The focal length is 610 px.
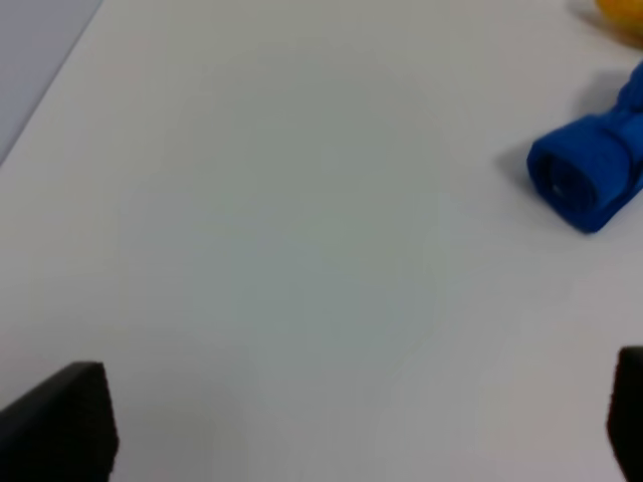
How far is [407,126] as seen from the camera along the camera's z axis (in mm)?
467

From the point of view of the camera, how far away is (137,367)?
353 millimetres

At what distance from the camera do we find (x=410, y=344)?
13.90 inches

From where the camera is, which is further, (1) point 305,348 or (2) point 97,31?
(2) point 97,31

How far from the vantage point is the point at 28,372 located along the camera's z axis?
0.354 m

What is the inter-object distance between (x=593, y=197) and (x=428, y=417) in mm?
183

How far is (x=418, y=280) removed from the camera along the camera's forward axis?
0.380 meters

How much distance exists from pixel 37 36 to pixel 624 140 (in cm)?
44.6

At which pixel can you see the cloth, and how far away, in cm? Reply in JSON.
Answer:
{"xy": [587, 183], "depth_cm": 39.6}

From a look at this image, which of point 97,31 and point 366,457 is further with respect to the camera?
point 97,31

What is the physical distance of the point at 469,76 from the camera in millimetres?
501

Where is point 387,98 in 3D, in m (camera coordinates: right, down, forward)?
(0.053, -0.110, 0.488)

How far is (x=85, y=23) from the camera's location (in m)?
0.560

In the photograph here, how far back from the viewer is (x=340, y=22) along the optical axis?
1.819 feet

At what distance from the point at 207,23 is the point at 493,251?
340 millimetres

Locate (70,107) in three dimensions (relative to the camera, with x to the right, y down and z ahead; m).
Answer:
(-0.200, -0.104, 0.495)

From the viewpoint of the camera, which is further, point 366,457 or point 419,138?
point 419,138

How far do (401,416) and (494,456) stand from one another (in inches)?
1.97
